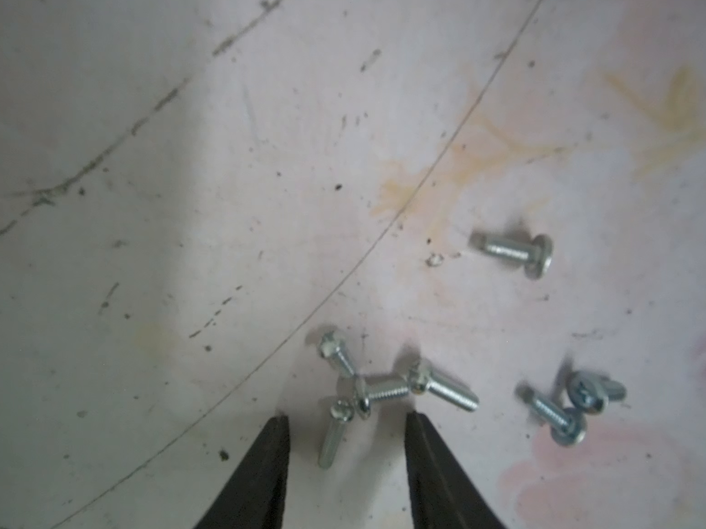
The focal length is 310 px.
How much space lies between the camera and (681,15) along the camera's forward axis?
0.075 metres

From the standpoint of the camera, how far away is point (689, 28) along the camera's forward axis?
0.248ft

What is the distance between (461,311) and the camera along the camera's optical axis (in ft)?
0.295

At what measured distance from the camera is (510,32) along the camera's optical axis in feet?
0.241

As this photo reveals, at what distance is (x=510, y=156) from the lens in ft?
0.264

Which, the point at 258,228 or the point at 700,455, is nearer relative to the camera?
the point at 258,228

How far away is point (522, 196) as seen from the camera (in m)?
0.083

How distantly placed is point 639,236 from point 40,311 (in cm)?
16.7

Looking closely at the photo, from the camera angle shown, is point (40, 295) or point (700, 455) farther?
point (700, 455)

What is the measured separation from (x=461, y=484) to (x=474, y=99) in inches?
3.31

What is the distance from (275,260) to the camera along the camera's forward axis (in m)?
0.083

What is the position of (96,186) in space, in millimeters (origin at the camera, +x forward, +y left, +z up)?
(76, 64, 18)

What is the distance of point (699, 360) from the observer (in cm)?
9.9

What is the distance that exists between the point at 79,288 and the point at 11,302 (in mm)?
19

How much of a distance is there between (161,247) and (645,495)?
0.176 meters

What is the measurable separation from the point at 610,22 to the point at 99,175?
0.130 metres

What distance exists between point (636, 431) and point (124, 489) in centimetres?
16.8

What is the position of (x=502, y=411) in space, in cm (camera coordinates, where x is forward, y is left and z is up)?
(9.9, -4.8, -4.4)

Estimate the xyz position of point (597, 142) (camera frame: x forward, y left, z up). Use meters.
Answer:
(0.081, -0.064, 0.030)

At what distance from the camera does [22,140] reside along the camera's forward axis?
0.237 ft
